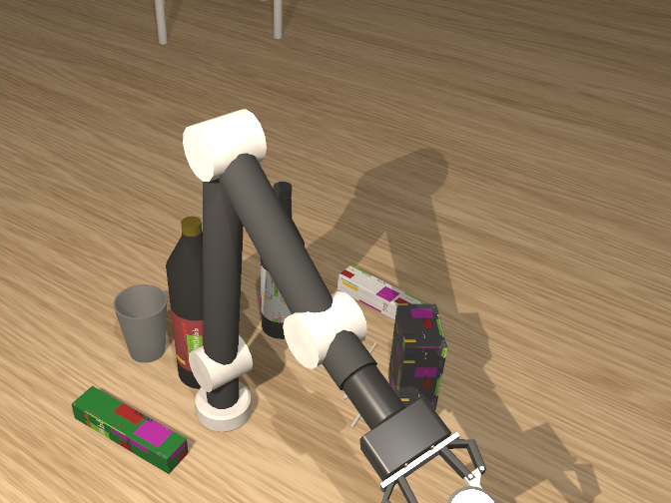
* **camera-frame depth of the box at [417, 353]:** 112 cm
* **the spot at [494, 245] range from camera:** 161 cm
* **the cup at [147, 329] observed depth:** 123 cm
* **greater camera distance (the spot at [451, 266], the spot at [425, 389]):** the spot at [451, 266]
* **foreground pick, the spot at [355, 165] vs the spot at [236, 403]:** the spot at [236, 403]
